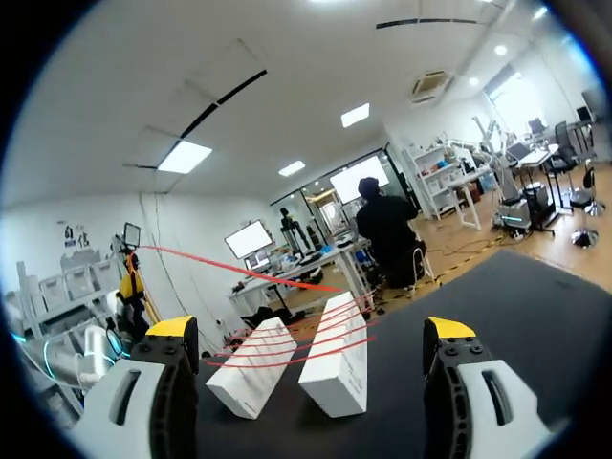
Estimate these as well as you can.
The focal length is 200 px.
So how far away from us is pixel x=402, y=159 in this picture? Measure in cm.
427.9 cm
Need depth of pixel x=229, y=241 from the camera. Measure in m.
2.658 m
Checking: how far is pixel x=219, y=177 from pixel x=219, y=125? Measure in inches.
60.2 in
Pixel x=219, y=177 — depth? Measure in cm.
339.6 cm
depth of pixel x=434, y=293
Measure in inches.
17.0 in
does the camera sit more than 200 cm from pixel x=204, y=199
yes
